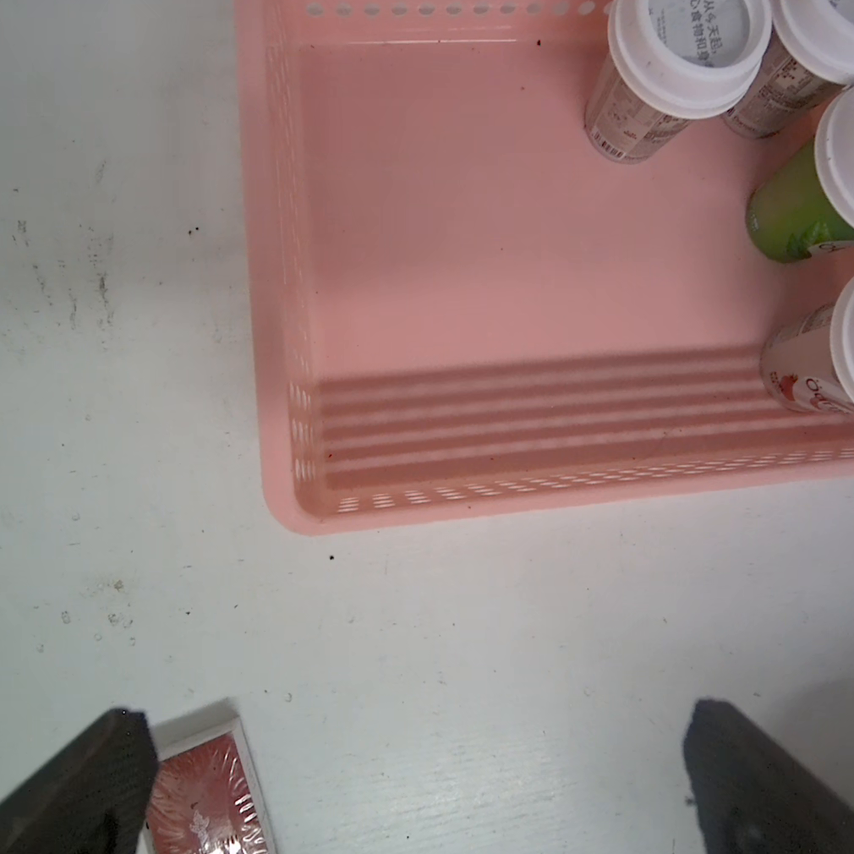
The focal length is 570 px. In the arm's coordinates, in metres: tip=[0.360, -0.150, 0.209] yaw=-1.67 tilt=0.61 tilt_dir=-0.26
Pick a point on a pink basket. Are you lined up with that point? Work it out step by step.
Pink basket: pixel (520, 305)
Going straight down, the gripper lands at: (382, 567)
Offset right in the picture: about 0.074 m
Offset up in the picture: about 0.131 m
Picture right, in the arm's axes = (cos(yaw), sin(yaw)) = (cos(-1.67), sin(-1.67)) = (-0.099, -0.995)
Picture up, in the arm's axes = (-sin(yaw), cos(yaw)) = (0.995, -0.099)
Move = offset right * picture right + offset up * picture up = 0.074 * (-0.099, -0.995) + 0.131 * (0.995, -0.099) = (0.123, -0.087) m
Target = tip + move = (0.360, -0.150) + (0.123, -0.087) = (0.483, -0.237) m
Distance to move = sqrt(0.123^2 + (-0.087)^2) = 0.151 m
Lined up (within 0.02 m)? 0.151 >= 0.02, so no
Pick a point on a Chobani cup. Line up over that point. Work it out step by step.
Chobani cup: pixel (689, 20)
Going straight down, the gripper lands at: (382, 567)
Offset right in the picture: about 0.137 m
Offset up in the picture: about 0.237 m
Picture right, in the arm's axes = (cos(yaw), sin(yaw)) = (cos(-1.67), sin(-1.67)) = (-0.099, -0.995)
Picture up, in the arm's axes = (-sin(yaw), cos(yaw)) = (0.995, -0.099)
Move = offset right * picture right + offset up * picture up = 0.137 * (-0.099, -0.995) + 0.237 * (0.995, -0.099) = (0.222, -0.160) m
Target = tip + move = (0.360, -0.150) + (0.222, -0.160) = (0.582, -0.310) m
Distance to move = sqrt(0.222^2 + (-0.160)^2) = 0.274 m
Lined up already (within 0.02 m)? 0.274 >= 0.02, so no
